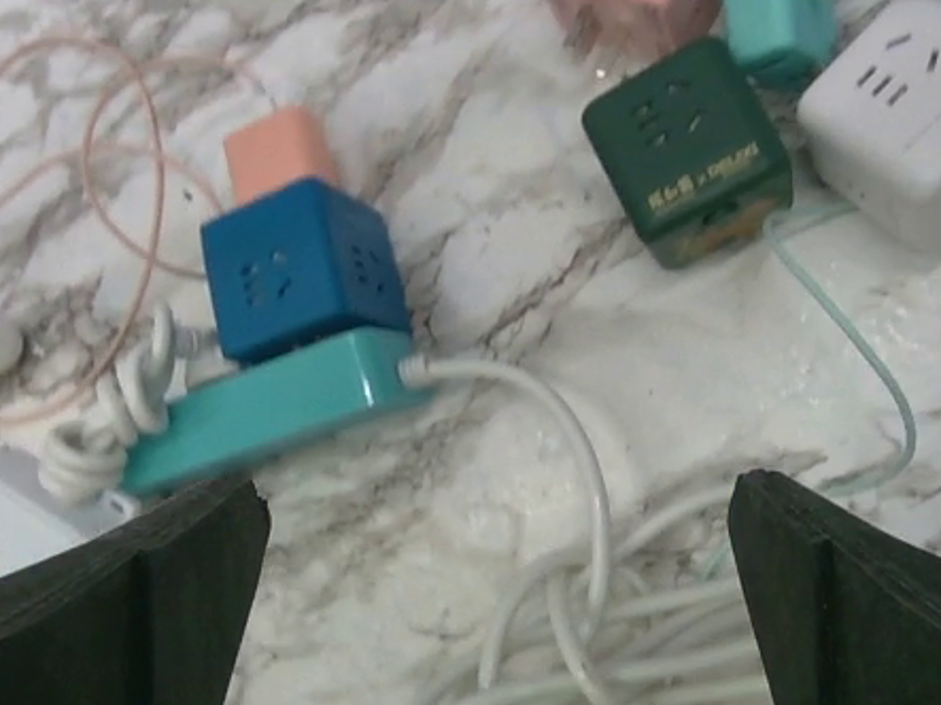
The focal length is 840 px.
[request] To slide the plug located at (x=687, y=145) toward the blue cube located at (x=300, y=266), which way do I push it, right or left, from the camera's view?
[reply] left
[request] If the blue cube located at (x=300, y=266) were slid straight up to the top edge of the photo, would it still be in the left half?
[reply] yes
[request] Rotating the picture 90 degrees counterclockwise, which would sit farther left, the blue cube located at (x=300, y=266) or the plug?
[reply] the plug
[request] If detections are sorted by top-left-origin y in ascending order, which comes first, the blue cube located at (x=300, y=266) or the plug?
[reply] the plug
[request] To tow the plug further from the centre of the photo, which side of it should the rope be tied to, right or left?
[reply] right
